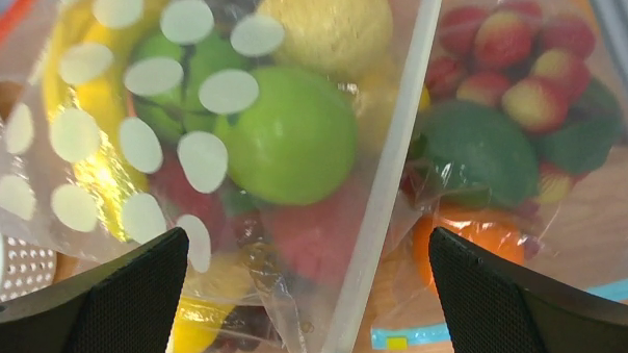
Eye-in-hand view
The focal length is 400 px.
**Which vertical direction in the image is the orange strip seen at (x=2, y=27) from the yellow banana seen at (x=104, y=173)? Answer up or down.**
up

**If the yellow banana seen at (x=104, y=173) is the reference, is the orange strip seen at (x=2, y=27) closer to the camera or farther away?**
farther

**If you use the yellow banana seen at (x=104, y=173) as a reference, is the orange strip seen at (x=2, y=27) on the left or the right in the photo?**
left

